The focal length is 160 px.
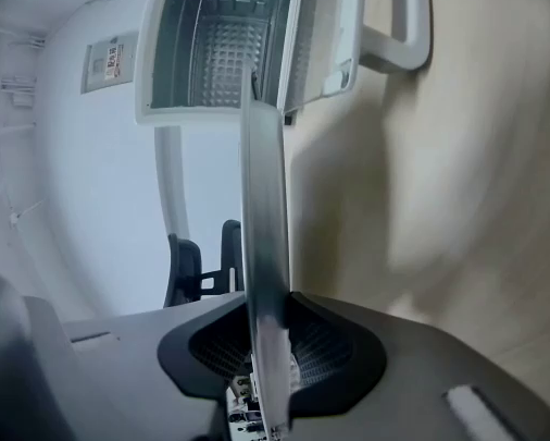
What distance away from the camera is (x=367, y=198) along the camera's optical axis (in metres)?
0.120

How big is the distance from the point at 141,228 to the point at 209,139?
0.963 meters

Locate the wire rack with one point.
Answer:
(220, 62)

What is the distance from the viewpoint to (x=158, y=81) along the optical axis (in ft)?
0.590

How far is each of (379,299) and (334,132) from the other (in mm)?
163

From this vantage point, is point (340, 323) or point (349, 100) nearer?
point (340, 323)

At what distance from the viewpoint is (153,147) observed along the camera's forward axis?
983 millimetres

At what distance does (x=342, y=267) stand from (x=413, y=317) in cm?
8.1

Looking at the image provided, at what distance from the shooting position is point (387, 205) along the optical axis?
0.101 meters

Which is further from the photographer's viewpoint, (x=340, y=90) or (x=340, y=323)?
(x=340, y=90)

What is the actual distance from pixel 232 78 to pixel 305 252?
0.997 ft

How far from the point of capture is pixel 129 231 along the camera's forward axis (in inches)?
47.59

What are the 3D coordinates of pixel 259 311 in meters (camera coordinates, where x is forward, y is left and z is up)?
(0.085, 0.009, -0.050)

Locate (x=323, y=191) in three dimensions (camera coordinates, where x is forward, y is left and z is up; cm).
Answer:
(18.6, -5.6, 3.4)

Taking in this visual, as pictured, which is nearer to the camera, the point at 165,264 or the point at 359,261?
the point at 359,261

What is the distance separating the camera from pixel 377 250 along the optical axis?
0.112 m

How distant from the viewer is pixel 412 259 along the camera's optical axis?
0.271 feet

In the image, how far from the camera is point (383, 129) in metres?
0.096
